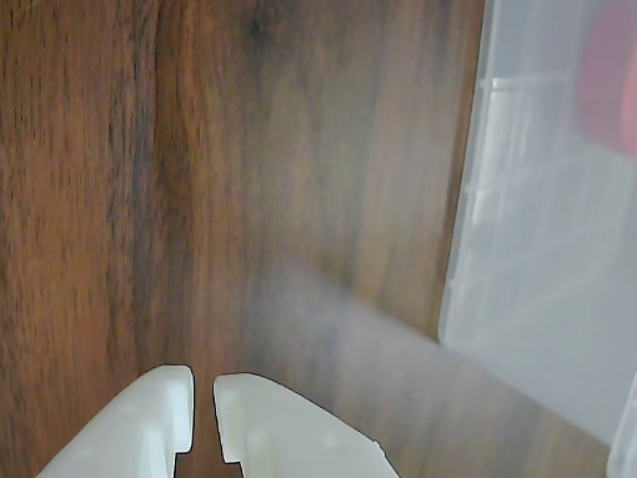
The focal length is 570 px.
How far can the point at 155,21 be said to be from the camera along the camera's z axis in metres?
0.145

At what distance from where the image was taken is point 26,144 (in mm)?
135

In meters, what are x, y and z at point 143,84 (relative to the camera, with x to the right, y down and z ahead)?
(-0.049, -0.043, 0.149)

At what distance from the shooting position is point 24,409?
157mm

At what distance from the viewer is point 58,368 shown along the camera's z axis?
6.32 inches

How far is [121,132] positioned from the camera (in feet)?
0.493

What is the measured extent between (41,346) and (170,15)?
0.106 m

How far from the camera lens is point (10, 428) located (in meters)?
0.156

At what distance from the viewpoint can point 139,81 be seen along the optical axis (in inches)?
5.84

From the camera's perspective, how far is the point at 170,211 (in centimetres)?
16.7

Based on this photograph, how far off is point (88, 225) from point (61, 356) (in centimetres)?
4.4

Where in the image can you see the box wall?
[483,230]

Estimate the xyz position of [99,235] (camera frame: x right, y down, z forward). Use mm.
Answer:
(-63, -1, 156)

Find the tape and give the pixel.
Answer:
[605, 75]
